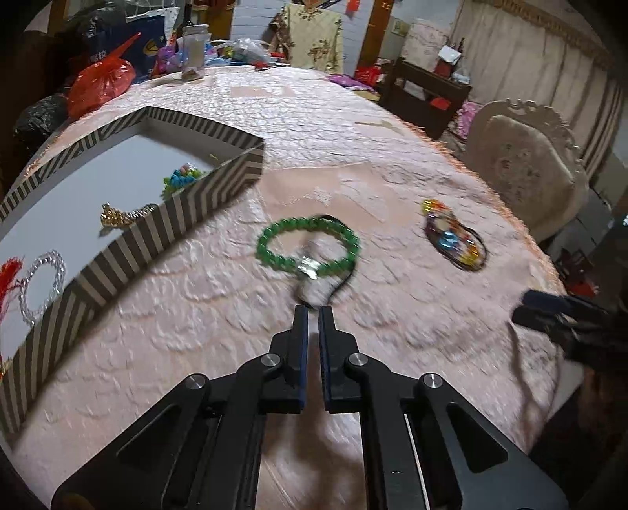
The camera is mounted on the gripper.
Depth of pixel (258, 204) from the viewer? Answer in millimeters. 189 mm
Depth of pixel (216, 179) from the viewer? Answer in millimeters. 157 mm
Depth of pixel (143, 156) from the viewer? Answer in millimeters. 208 mm
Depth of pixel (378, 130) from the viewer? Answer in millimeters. 363 mm
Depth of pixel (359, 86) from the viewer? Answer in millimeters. 2148 mm
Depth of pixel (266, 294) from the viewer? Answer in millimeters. 141 mm
